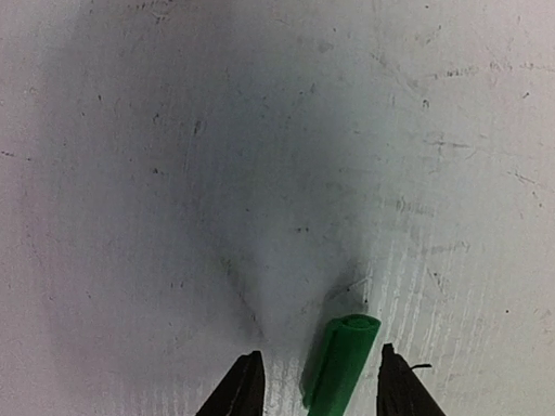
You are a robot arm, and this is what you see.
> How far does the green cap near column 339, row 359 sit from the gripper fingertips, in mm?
roughly 7 millimeters
